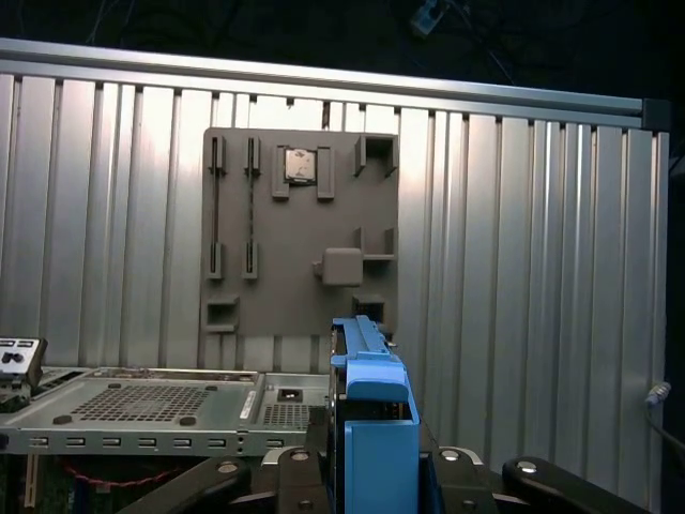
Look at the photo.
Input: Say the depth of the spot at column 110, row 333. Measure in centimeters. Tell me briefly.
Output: Close to 43.6 cm.
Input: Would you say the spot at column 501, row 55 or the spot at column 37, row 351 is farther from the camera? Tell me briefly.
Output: The spot at column 501, row 55.
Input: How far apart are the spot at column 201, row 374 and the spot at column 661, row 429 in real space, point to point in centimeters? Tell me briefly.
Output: Around 53.2 cm, point to point.
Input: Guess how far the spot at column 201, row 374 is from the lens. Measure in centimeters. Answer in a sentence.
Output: I'd say 42.2 cm.
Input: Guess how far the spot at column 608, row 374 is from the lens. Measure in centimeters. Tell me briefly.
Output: Somewhere near 49.3 cm.
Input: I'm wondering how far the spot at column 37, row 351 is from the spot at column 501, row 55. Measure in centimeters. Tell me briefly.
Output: Around 149.8 cm.
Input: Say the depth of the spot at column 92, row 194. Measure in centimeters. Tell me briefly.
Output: Close to 43.9 cm.
